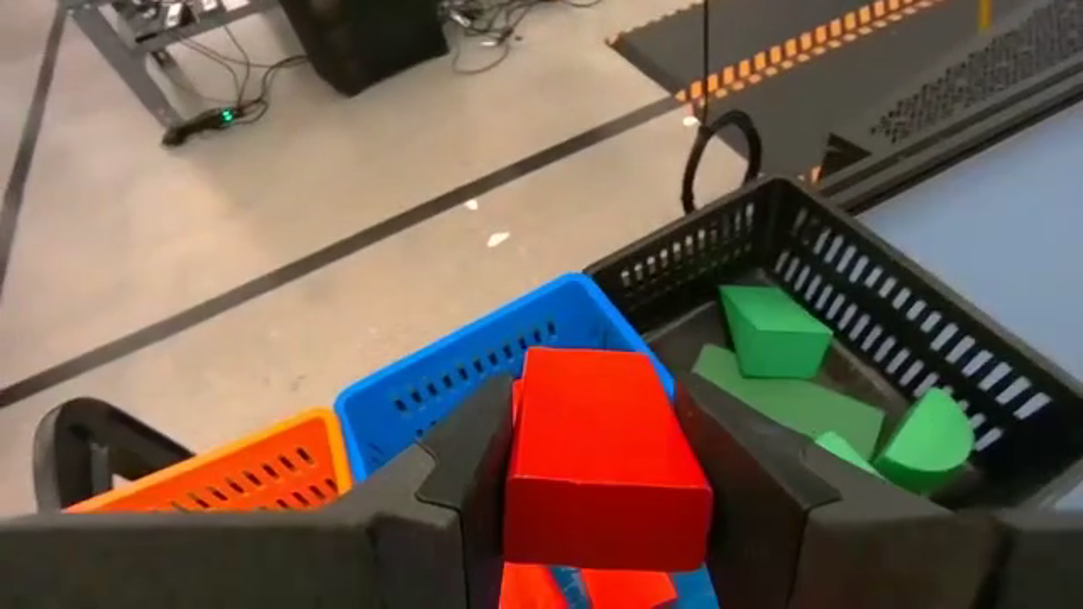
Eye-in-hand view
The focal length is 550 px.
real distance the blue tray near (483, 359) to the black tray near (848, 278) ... 16.3 centimeters
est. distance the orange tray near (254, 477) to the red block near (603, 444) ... 17.5 centimeters
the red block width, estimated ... 2.9 centimeters
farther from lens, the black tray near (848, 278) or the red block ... the black tray
